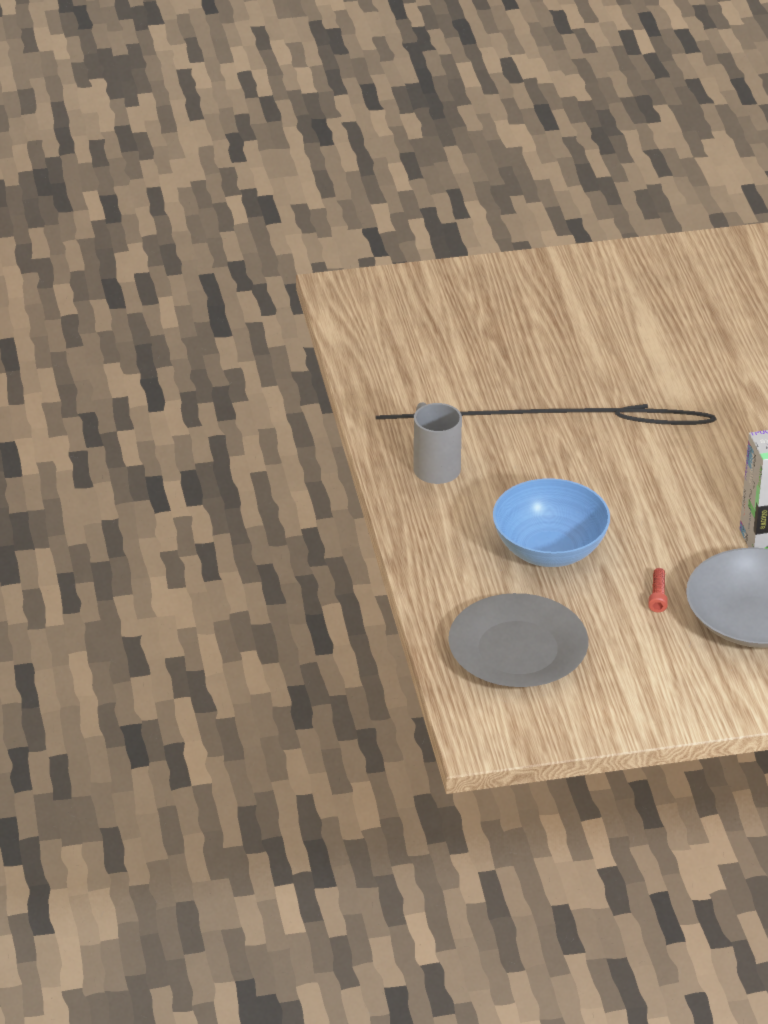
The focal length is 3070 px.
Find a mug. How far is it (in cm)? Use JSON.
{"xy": [437, 442], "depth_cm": 414.7}
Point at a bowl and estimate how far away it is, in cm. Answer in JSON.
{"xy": [551, 521], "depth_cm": 411.7}
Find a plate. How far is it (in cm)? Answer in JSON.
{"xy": [518, 640], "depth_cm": 394.1}
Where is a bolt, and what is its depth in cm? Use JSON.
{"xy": [658, 591], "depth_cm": 399.2}
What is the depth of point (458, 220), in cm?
590.2
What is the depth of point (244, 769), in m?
4.745
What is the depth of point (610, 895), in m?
4.542
